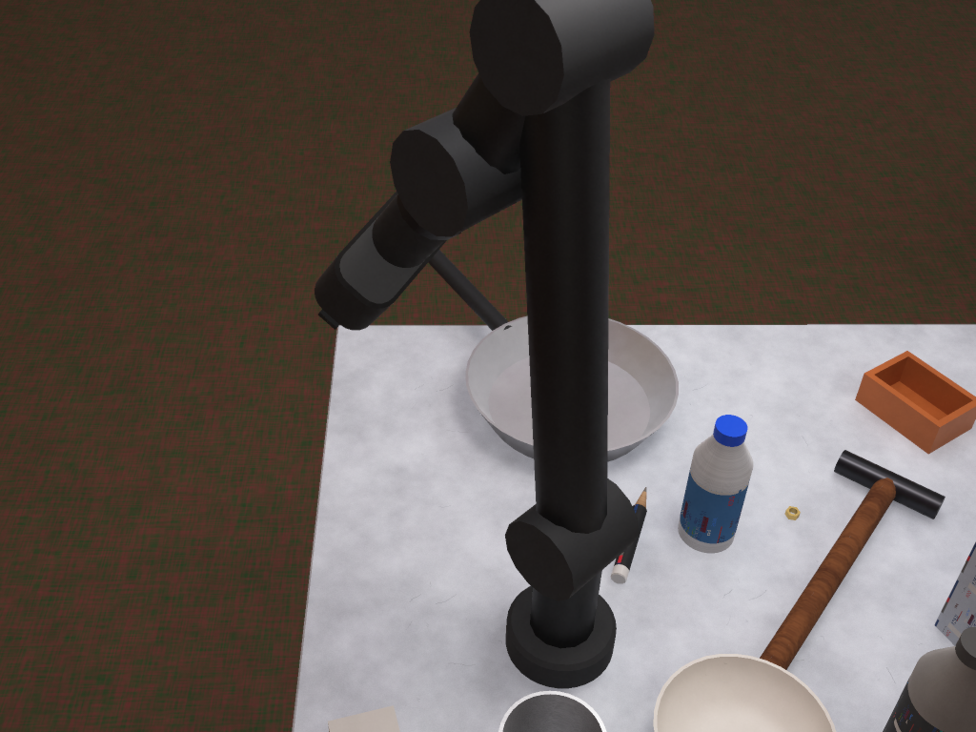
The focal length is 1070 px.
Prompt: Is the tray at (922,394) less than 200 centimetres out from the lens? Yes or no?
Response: Yes

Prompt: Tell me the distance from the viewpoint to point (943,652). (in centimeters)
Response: 82.3 centimetres

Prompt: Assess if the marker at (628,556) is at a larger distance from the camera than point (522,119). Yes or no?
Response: Yes

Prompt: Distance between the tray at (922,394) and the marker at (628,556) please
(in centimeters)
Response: 45.2 centimetres

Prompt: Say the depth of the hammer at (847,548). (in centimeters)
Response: 105.6 centimetres

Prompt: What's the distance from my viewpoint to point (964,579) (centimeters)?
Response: 96.6 centimetres

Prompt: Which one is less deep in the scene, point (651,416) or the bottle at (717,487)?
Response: The bottle at (717,487)

